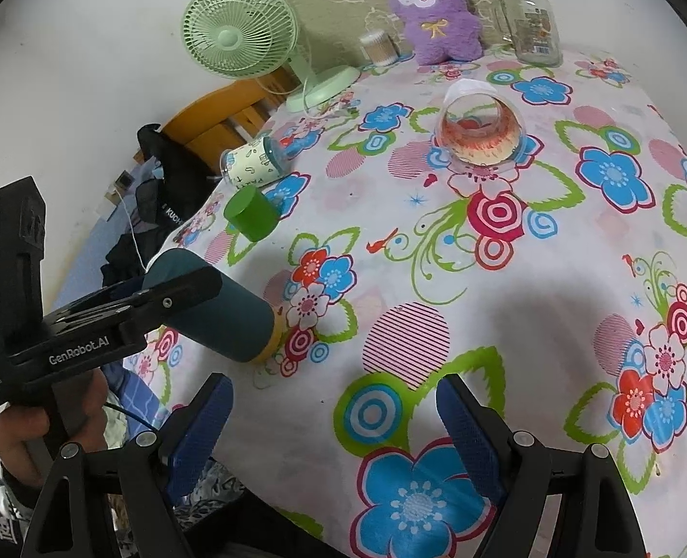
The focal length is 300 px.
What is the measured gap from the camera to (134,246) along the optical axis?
96.0 cm

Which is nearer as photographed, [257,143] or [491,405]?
[491,405]

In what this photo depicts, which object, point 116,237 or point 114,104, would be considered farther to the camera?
point 116,237

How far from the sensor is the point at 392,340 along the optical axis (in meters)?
0.194

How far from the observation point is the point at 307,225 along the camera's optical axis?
30.2 cm

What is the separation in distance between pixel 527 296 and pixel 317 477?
0.180 m

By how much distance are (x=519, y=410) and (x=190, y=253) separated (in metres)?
0.228

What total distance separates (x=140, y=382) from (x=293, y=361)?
1013 mm

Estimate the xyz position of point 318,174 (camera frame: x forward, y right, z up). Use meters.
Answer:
(0.348, -0.030, 0.129)

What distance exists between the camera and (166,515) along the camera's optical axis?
0.040 m

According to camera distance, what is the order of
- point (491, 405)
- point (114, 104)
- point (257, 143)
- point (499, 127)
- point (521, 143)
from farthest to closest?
1. point (114, 104)
2. point (257, 143)
3. point (499, 127)
4. point (521, 143)
5. point (491, 405)

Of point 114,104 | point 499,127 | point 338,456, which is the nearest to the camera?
point 338,456

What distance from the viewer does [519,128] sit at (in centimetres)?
18.8

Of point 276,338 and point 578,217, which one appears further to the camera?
point 276,338

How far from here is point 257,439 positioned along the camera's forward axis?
0.649 ft

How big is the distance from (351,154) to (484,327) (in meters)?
0.259

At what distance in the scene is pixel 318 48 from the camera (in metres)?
0.525

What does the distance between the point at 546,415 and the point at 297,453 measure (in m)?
0.162

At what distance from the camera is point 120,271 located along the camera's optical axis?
954mm

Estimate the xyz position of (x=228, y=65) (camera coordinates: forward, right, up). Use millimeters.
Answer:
(408, -204, 395)

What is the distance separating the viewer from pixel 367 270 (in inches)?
9.22

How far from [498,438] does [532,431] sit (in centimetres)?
8.5

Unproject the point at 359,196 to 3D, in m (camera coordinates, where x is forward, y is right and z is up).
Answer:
(0.287, 0.016, 0.082)
